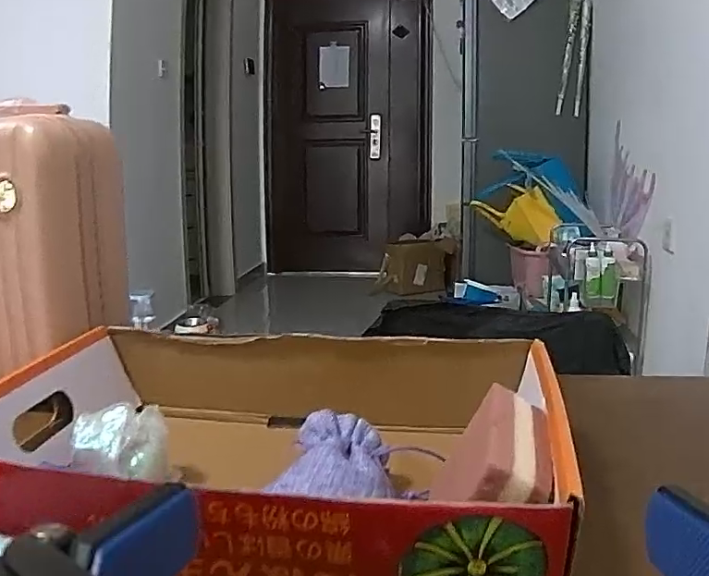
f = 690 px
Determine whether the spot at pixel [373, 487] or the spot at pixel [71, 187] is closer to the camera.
the spot at pixel [373, 487]
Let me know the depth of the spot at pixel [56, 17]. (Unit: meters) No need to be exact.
2.6 metres
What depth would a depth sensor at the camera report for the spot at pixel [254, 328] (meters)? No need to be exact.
3.7 metres
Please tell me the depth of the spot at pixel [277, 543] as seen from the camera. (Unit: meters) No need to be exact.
0.3 metres
